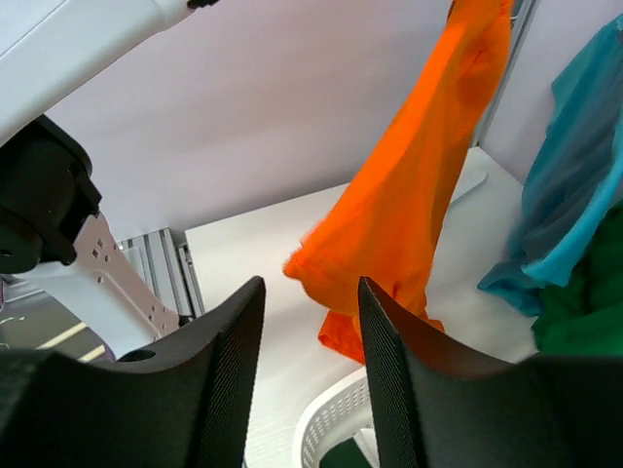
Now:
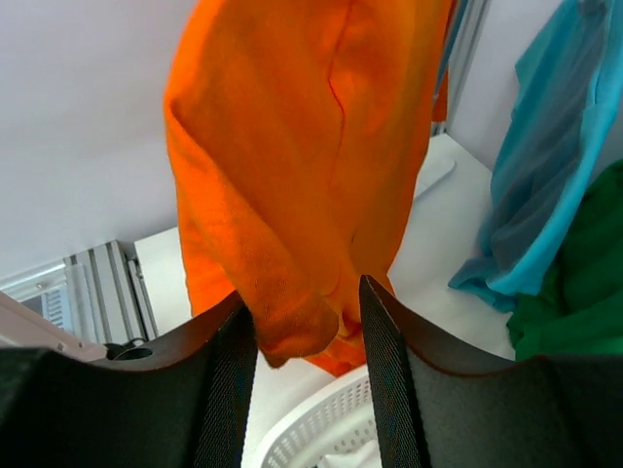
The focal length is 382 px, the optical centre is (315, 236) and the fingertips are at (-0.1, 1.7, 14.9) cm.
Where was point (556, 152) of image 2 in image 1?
[589, 160]
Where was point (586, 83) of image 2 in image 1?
[620, 101]
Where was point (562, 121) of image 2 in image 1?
[596, 134]
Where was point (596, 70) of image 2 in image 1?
out of view
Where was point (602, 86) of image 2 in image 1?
out of view
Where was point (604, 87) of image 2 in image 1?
out of view
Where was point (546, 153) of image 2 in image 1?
[580, 162]
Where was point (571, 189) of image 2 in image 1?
[603, 191]
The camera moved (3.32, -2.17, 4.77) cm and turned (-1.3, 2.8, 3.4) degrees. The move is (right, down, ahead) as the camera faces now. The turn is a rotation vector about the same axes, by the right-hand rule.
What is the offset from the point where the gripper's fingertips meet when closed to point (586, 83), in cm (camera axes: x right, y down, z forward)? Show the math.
Same point in image 1: (620, 101)
Lens distortion: small
Corrected for the turn = (620, 101) rotated by (1.3, -2.8, -3.4) degrees = (585, 79)
Shift in y = 79 - 83 = -4 px, too small to triangulate
Depth ~ 26.9 cm
Right of the camera ~ 19.4 cm
Down from the camera ~ -11.0 cm
Offset = (right, down, depth) - fingertips = (19.4, -11.0, 26.9) - (-0.1, 1.7, 14.9) = (19.5, -12.7, 12.0) cm
Would closing now pinch that exact spot? no
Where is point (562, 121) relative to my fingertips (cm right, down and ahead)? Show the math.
Same point in image 1: (596, 134)
Lens distortion: small
Corrected for the turn = (596, 134) rotated by (1.3, -2.8, -3.4) degrees = (563, 113)
Shift in y = 113 - 121 = -8 px, too small to triangulate
Depth ~ 29.3 cm
Right of the camera ~ 19.2 cm
Down from the camera ~ -9.0 cm
Offset = (right, down, depth) - fingertips = (19.2, -9.0, 29.3) - (-0.1, 1.7, 14.9) = (19.3, -10.7, 14.4) cm
Would closing now pinch that exact spot? no
